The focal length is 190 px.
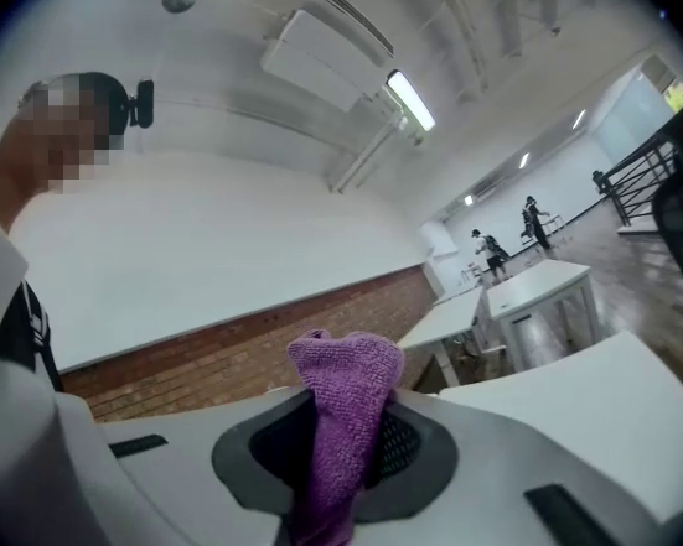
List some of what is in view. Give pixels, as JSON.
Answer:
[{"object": "ceiling strip lamp", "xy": [410, 102]}]

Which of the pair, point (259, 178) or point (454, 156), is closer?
point (259, 178)

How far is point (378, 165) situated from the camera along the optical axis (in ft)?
9.22

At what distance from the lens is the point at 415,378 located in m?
1.85

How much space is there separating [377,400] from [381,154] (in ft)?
10.56

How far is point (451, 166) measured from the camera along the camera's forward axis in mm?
2863

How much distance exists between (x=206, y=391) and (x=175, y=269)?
28.45 inches

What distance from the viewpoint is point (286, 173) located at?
2056mm

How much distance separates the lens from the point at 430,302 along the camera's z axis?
3.00 metres

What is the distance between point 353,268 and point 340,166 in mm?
1638

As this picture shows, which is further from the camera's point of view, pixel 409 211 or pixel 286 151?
pixel 409 211

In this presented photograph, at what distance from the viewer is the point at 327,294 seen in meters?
1.67

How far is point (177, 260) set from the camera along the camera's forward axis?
91.0cm

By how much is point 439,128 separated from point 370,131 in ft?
5.37

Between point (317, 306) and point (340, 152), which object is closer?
point (317, 306)

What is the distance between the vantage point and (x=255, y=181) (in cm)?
167.3

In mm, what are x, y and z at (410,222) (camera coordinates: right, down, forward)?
(1367, -1019, 3556)

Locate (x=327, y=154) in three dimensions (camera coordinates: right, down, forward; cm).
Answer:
(-17.4, -158.4, 228.6)
